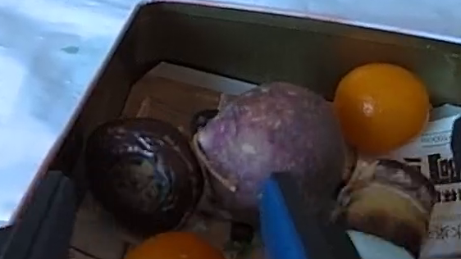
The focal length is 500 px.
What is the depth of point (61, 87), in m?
0.230
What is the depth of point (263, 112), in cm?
15.1
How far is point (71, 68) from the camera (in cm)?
24.1
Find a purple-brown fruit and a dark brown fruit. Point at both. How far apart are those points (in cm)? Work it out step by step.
Purple-brown fruit: at (272, 128), depth ≈ 14.6 cm
Dark brown fruit: at (145, 172), depth ≈ 14.8 cm
Gap across the image ≈ 4.0 cm
Depth gap = 14.8 - 14.6 = 0.2 cm
Total distance = sqrt(gap across the image^2 + depth gap^2) = sqrt(4.0^2 + 0.2^2) = 4.0 cm
